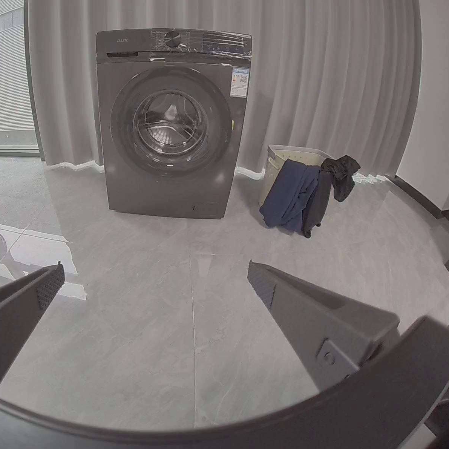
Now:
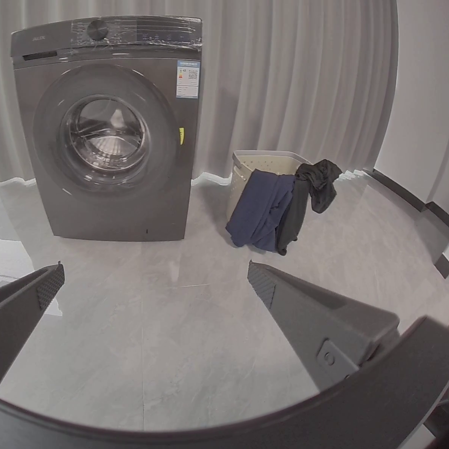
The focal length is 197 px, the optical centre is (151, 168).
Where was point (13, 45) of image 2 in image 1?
[98, 43]
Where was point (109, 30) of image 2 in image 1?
[182, 40]
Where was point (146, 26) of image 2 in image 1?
[210, 39]
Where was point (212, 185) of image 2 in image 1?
[246, 178]
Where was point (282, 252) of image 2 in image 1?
[307, 235]
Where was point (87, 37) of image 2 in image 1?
[164, 44]
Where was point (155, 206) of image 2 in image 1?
[204, 186]
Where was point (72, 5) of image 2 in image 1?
[131, 10]
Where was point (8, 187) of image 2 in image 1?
[57, 171]
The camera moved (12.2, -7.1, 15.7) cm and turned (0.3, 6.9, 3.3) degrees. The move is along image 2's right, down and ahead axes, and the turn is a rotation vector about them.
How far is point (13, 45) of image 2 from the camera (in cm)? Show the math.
Same point in image 1: (98, 43)
Lens distortion: too large to triangulate
Estimated depth ≈ 47.1 cm
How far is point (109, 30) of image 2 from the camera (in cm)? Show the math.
Same point in image 1: (182, 40)
Lens distortion: too large to triangulate
Estimated depth ≈ 47.4 cm
